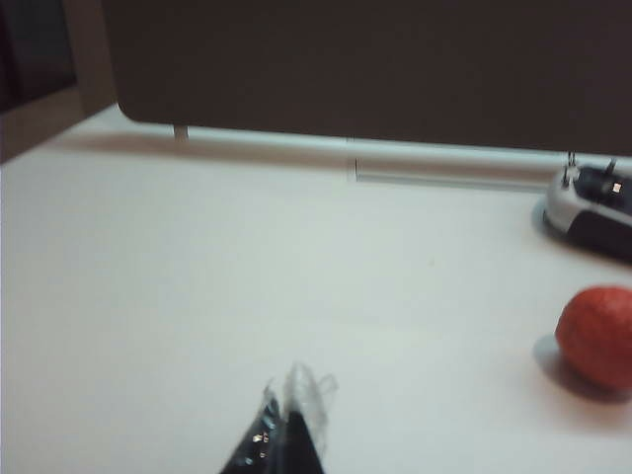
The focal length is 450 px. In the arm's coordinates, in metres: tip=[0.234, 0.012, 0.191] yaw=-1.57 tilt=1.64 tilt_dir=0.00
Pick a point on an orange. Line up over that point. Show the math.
Orange: pixel (597, 336)
Where the gripper would land: below the picture
Error right in the picture ≈ 0.205 m
Error up in the picture ≈ 0.189 m
Picture right, in the arm's axes = (cos(yaw), sin(yaw)) = (cos(-1.57), sin(-1.57)) = (0.001, -1.000)
Picture up, in the arm's axes = (-sin(yaw), cos(yaw)) = (1.000, 0.001)
Move = error right × picture right + error up × picture up = 0.205 × (0.001, -1.000) + 0.189 × (1.000, 0.001) = (0.189, -0.205) m
Target = tip + move = (0.234, 0.012) + (0.189, -0.205) = (0.423, -0.193) m
Length of the move = √(0.189² + (-0.205)²) = 0.279 m
Lined up before moving (within 0.02 m)? 0.279 ≥ 0.02, so no
